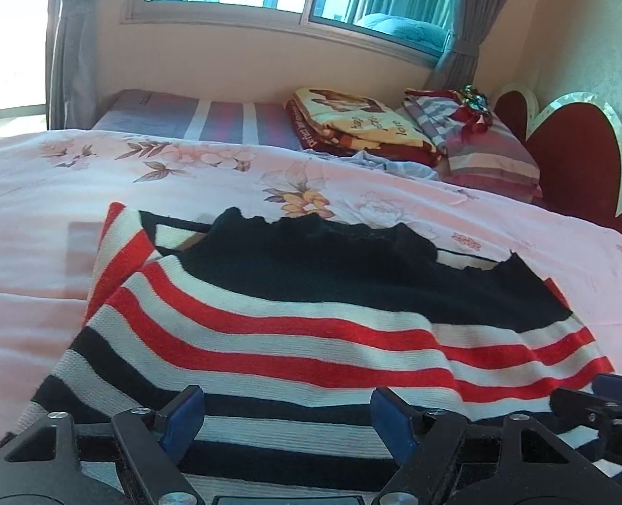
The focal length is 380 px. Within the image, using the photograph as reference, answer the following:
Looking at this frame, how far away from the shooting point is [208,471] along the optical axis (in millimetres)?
136

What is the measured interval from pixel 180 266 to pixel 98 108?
1726 millimetres

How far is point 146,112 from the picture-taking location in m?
1.321

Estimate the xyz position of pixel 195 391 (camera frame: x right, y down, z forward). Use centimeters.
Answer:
(-4.2, 5.0, 12.6)

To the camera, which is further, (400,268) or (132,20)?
(132,20)

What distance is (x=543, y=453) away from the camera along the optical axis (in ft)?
0.236

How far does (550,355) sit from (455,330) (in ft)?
0.332

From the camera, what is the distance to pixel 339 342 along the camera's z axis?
0.210 meters

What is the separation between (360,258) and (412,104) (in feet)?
5.005

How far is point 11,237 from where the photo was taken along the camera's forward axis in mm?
244

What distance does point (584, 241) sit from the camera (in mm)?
553

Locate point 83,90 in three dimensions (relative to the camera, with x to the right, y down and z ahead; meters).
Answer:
(-0.999, -0.776, 1.373)

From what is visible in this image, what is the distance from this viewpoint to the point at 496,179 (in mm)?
1271

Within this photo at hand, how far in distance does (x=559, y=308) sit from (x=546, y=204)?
140.7cm

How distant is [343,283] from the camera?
0.269 m

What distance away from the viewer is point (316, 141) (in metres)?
1.239

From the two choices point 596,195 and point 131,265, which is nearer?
point 131,265

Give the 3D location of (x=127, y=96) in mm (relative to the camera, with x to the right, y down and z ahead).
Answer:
(-793, -723, 1437)

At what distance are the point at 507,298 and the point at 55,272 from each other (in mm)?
376

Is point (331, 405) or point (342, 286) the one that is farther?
point (342, 286)

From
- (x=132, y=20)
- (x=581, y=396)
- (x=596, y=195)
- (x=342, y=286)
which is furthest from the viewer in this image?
(x=132, y=20)

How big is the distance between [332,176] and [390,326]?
25.8 cm

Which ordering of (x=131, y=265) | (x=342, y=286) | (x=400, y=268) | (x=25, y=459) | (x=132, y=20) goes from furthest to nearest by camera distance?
1. (x=132, y=20)
2. (x=400, y=268)
3. (x=342, y=286)
4. (x=131, y=265)
5. (x=25, y=459)
